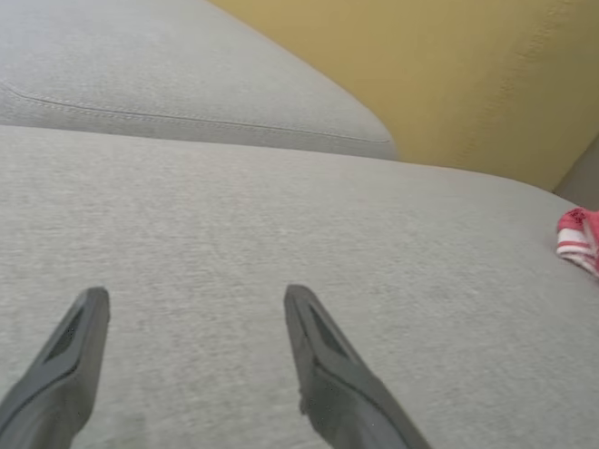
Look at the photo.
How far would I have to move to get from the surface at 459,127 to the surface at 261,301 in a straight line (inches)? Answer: 23.6
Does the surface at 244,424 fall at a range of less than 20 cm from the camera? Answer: Yes
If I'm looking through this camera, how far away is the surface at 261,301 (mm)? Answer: 164
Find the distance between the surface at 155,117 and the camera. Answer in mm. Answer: 433
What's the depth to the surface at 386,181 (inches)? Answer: 13.9
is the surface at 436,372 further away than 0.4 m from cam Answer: No
